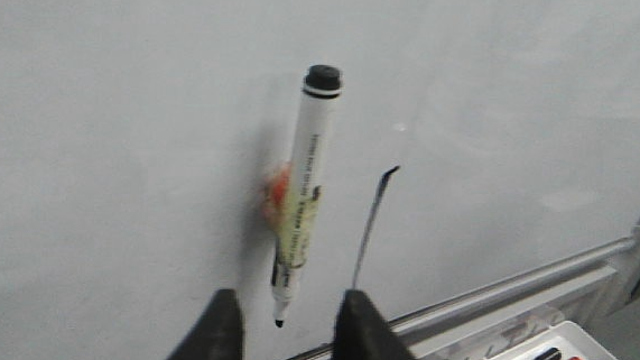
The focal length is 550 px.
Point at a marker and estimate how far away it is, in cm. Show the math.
Pixel: (322, 82)
Edge pixels: (285, 193), (320, 199)
Size in pixels = sqrt((320 - 285)**2 + (199 - 193)**2) = 36 px
Actual size ~ 1.5 cm
Depth = focal length * actual size / size in pixels = 550 * 1.5 / 36 = 22.9 cm
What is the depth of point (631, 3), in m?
0.346
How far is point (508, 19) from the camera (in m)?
0.287
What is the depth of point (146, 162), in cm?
20.8
